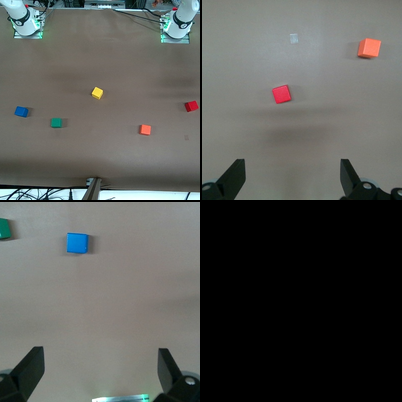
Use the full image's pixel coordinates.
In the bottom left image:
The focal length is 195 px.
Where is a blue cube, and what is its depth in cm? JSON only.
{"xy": [77, 242], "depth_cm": 50.1}
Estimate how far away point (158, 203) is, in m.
0.525
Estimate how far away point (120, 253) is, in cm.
55.2
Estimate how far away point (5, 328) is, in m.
0.599
